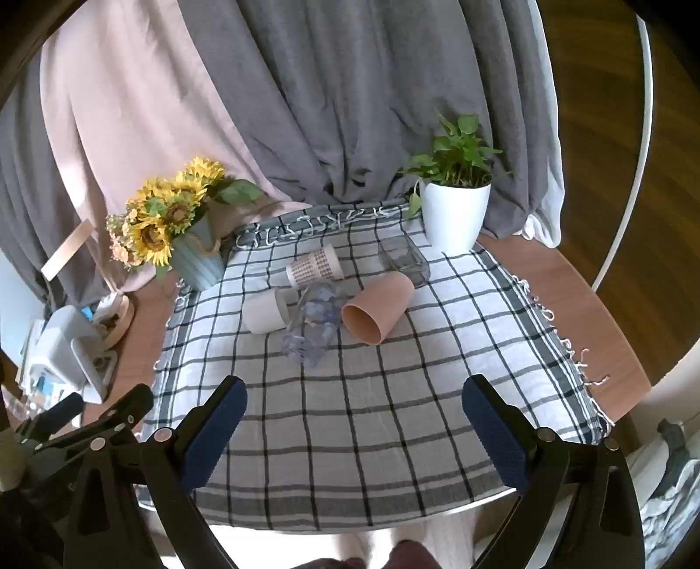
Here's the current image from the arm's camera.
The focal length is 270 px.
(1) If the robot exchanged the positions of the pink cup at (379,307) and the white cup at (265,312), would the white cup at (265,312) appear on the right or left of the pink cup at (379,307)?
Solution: right
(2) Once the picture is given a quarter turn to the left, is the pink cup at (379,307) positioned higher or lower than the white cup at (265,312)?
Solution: higher
